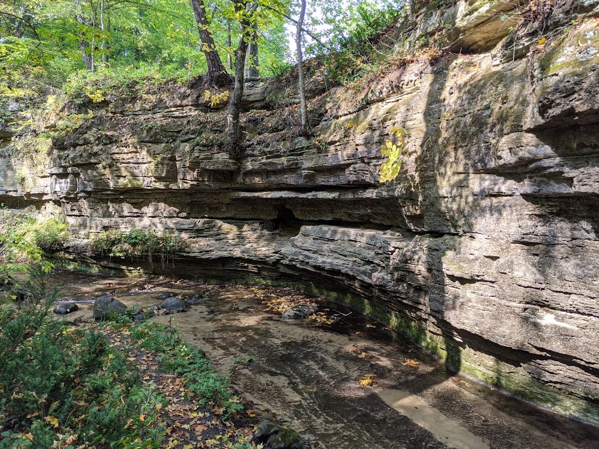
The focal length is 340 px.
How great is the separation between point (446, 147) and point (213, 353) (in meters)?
5.96

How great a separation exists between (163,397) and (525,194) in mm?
5980

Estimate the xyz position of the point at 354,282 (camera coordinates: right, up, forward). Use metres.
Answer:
(1.43, -1.51, 8.96)

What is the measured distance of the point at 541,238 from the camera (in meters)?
5.14

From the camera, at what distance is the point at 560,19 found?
515cm

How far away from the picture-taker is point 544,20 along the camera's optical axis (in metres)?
5.41

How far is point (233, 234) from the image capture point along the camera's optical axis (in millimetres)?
12609

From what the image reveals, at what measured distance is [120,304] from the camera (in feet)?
27.7

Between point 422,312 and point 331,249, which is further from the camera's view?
point 331,249

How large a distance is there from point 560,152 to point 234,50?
10.7 m

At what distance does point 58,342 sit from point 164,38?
21417 millimetres

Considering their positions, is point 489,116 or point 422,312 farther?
point 422,312

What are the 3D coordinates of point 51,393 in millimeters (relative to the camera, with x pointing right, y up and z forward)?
(-2533, -1721, 3498)

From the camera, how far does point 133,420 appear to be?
3367mm

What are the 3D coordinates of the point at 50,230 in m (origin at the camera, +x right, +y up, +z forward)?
(-11.01, -0.27, 15.16)

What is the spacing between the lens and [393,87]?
831cm

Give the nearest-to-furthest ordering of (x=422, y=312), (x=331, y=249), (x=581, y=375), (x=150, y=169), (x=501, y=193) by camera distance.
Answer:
(x=581, y=375)
(x=501, y=193)
(x=422, y=312)
(x=331, y=249)
(x=150, y=169)

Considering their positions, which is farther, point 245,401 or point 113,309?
point 113,309

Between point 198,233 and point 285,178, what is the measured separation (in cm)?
436

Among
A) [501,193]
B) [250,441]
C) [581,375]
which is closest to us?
[250,441]

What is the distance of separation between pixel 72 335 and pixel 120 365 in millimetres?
2129

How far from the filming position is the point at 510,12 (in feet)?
19.7

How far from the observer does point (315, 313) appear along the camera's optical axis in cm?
913
